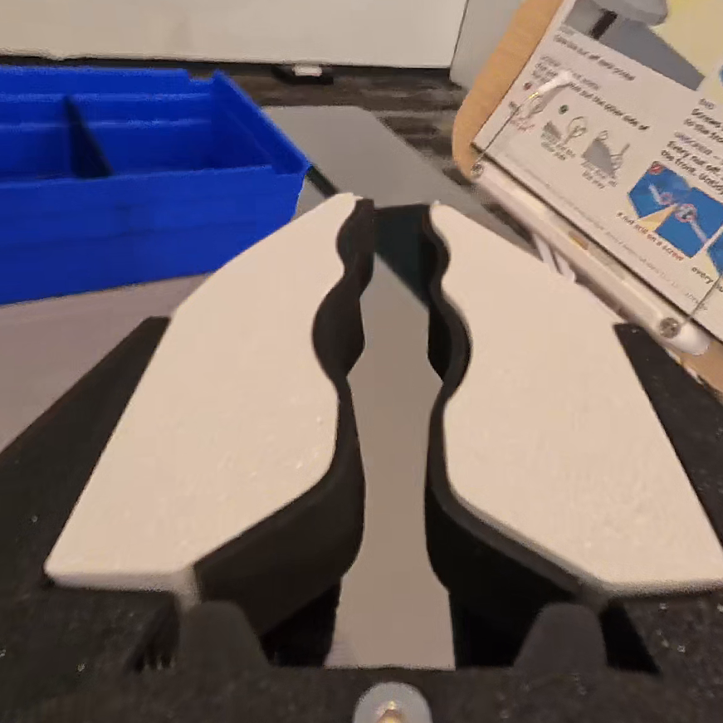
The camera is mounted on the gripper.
Input: From the camera, how far is pixel (301, 696)? Answer in a sentence.
Output: From the look of it, pixel (301, 696) is 5.5cm from the camera.
Input: Depth estimate for pixel (598, 192), please. Answer in a sentence.
Output: Pixel (598, 192) has a depth from the camera of 41.8cm.
Input: Pick the nearer of pixel (99, 421) and pixel (31, 399). Answer in a sentence.
Output: Looking at pixel (99, 421) and pixel (31, 399), what sits nearer the lens is pixel (99, 421).
Input: Which sits further from the lens, pixel (355, 599) or pixel (399, 372)? Answer in a sentence.
Output: Depth comparison of pixel (399, 372) and pixel (355, 599): the farther is pixel (399, 372).
Input: Is pixel (702, 111) in excess of 90cm from the lens? (yes/no)
Output: no
Input: Based on this photo, what's the distance between pixel (702, 111) and pixel (301, 696)? Answer in a sentence.
Output: Taking depth into account, pixel (702, 111) and pixel (301, 696) are 42.0cm apart.
